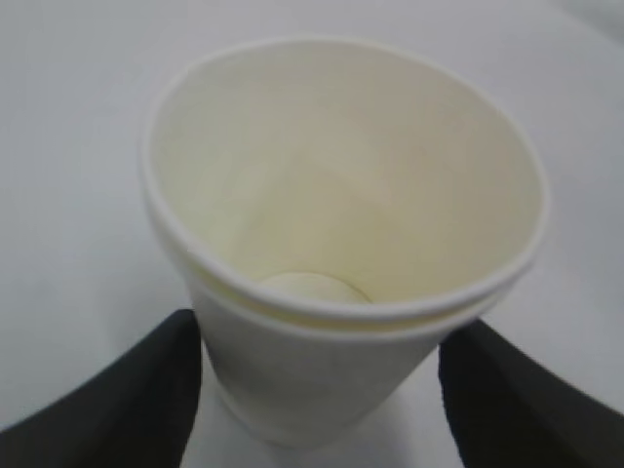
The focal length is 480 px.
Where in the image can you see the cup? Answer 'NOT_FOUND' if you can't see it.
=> <340, 194>
